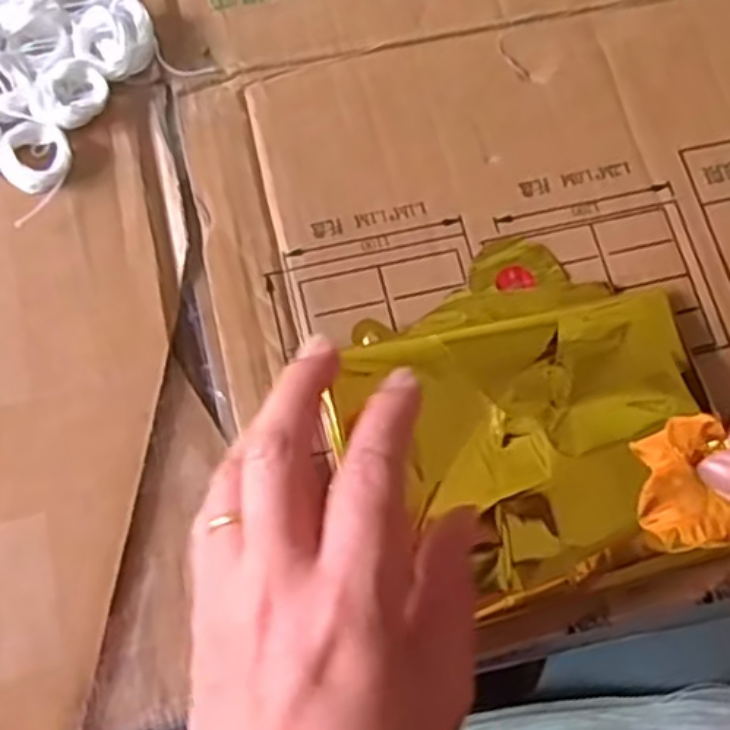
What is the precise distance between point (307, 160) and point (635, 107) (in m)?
0.14

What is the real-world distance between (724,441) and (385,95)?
0.19 metres

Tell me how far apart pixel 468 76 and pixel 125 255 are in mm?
164

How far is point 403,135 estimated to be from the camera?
360 mm

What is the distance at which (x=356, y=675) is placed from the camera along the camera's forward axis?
0.24 m

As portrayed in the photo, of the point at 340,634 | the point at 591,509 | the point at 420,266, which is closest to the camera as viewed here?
the point at 340,634

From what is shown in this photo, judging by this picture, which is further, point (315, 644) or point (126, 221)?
point (126, 221)

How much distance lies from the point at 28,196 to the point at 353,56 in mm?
148

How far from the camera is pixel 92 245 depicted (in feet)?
1.13

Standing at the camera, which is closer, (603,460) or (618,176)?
(603,460)

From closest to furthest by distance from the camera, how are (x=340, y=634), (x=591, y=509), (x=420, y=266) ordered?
(x=340, y=634) → (x=591, y=509) → (x=420, y=266)

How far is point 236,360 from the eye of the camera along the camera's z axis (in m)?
0.34

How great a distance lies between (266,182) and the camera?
0.35 m

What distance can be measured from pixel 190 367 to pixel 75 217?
0.258 ft

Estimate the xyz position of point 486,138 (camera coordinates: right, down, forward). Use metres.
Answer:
(0.051, -0.096, 0.362)

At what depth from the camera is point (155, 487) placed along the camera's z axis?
0.32 metres

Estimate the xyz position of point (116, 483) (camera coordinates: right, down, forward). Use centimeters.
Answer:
(-9.0, 4.2, 31.9)

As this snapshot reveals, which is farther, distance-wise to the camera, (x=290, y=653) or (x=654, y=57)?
(x=654, y=57)

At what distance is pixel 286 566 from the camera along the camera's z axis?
0.24 meters

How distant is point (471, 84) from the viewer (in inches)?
14.50

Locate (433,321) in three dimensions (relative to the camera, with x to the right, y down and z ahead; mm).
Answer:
(26, -17, 335)

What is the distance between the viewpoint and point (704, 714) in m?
0.48

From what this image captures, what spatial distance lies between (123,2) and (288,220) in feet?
0.40
